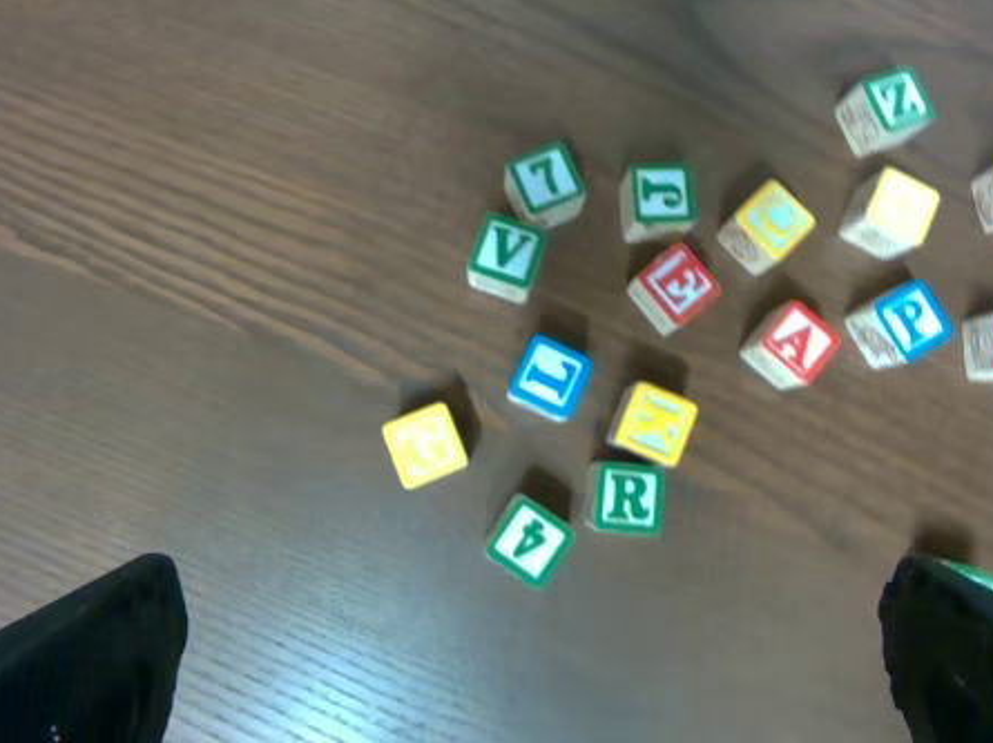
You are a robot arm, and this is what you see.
[request] Moving your eyes downward from the top of the picture, which do you hit first: the green-framed cube at column 505, row 264 or the yellow cube at column 652, row 422? Return JSON.
[reply] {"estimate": "the green-framed cube"}
[request] To grab the yellow-faced cube at column 420, row 433, should the gripper head left or right in the camera's view? Return JSON.
[reply] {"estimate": "left"}
[request] With y growing downward, would a filter keeping objects whose y is greater than the y of the green-framed cube at column 505, row 264 keep the yellow cube at column 652, row 422? Return JSON.
[reply] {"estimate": "yes"}
[request] If I rotate the picture 90 degrees clockwise, is the gripper below or above the yellow-faced cube at column 420, row 433? Return JSON.
[reply] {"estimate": "below"}
